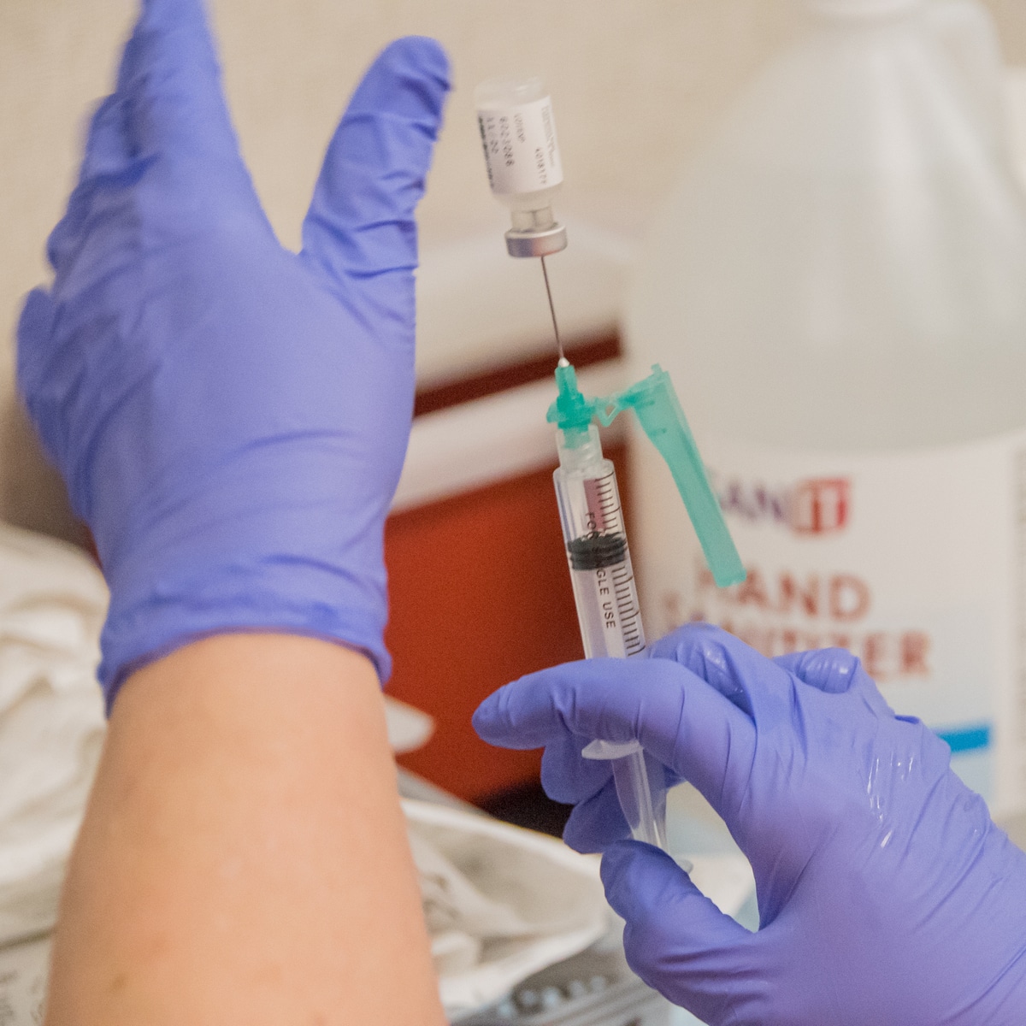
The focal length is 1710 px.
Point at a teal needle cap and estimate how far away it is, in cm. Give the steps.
Pixel: (670, 447)
Opposite edges: (561, 361), (744, 579)
Size in pixels = √((744 − 561)² + (579 − 361)²) = 285 px
Actual size ≈ 5.5 cm
Depth = focal length × actual size / size in pixels = 1710 × 5.5 / 285 = 33.0 cm
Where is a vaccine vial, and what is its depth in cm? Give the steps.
Pixel: (521, 161)
Opposite edges: (507, 79), (539, 256)
Size in pixels = √((539 − 507)² + (256 − 79)²) = 180 px
Actual size ≈ 3.5 cm
Depth = focal length × actual size / size in pixels = 1710 × 3.5 / 180 = 33.2 cm
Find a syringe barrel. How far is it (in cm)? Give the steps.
Pixel: (598, 551)
Opposite edges: (578, 440), (616, 656)
Size in pixels = √((616 − 578)² + (656 − 440)²) = 219 px
Actual size ≈ 4.3 cm
Depth = focal length × actual size / size in pixels = 1710 × 4.3 / 219 = 33.6 cm
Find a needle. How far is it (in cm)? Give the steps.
Pixel: (553, 314)
Opposite edges: (542, 257), (563, 364)
Size in pixels = √((563 − 542)² + (364 − 257)²) = 109 px
Actual size ≈ 2.0 cm
Depth = focal length × actual size / size in pixels = 1710 × 2.0 / 109 = 31.4 cm
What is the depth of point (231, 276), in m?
0.328
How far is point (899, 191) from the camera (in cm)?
44.0
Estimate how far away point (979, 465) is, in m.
0.429
